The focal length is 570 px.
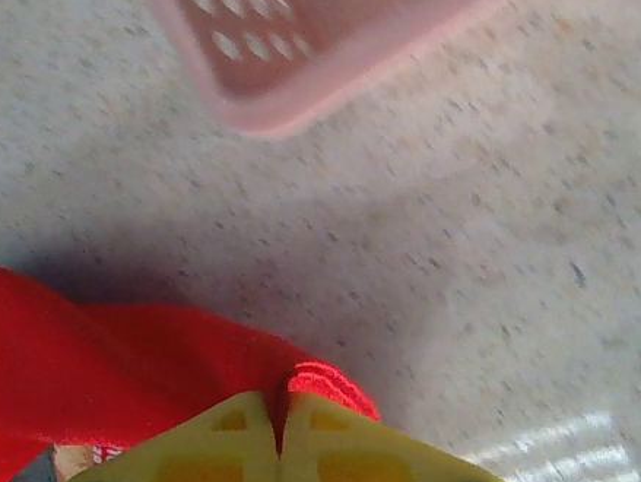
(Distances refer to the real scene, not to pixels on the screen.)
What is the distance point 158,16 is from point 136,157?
0.410 ft

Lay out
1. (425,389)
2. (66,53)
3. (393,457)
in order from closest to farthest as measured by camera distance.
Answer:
(393,457) < (425,389) < (66,53)

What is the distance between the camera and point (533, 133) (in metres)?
0.190

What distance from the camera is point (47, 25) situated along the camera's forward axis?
25.3 cm

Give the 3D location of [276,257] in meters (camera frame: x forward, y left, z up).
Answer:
(0.239, 0.019, -0.007)

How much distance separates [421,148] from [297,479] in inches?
6.15

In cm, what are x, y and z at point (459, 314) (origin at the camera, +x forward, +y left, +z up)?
(21.6, -5.0, -2.7)

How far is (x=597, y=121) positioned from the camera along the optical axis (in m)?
0.183

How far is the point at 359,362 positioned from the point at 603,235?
102mm

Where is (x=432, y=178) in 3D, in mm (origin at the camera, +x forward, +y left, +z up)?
(207, -40, 22)

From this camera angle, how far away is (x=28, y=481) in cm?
33.0

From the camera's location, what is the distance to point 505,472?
0.741 ft

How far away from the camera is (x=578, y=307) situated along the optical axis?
200mm

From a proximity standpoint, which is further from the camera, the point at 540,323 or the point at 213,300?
the point at 213,300

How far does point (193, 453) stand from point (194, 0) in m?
0.120

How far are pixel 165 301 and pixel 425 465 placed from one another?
216 mm

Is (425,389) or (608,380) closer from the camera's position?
(608,380)

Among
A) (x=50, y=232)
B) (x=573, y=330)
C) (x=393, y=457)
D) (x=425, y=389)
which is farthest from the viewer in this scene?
(x=50, y=232)

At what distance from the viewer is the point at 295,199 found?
229 mm

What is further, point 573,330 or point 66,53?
point 66,53

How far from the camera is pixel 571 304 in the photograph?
0.659ft

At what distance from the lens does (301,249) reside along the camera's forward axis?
23.4 centimetres

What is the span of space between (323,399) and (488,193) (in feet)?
0.431
